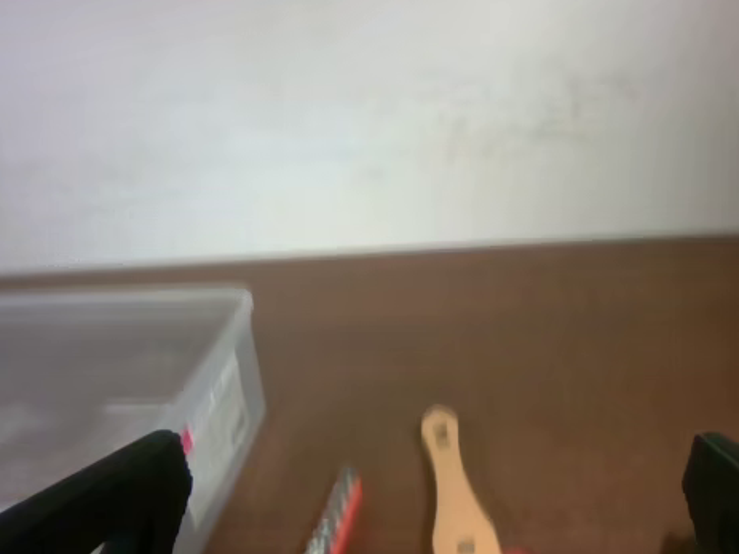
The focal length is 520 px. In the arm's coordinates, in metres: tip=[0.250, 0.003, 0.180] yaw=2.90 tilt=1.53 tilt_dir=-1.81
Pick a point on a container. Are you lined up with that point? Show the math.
Container: at (67, 371)
Going straight down, the gripper lands: below the picture
Gap right in the picture ~ -0.286 m
Gap up in the picture ~ 0.236 m
Picture right, in the arm's axes = (cos(yaw), sin(yaw)) = (cos(2.90), sin(2.90)) = (-0.971, 0.239)
Picture up, in the arm's axes = (-sin(yaw), cos(yaw)) = (-0.239, -0.971)
Move = gap right * picture right + gap up * picture up = -0.286 * (-0.971, 0.239) + 0.236 * (-0.239, -0.971) = (0.221, -0.298) m
Target = tip + move = (0.250, 0.003) + (0.221, -0.298) = (0.471, -0.295) m
Distance to move = sqrt(0.221**2 + (-0.298)**2) = 0.371 m
Lined up (within 0.02 m)? 0.371 >= 0.02, so no
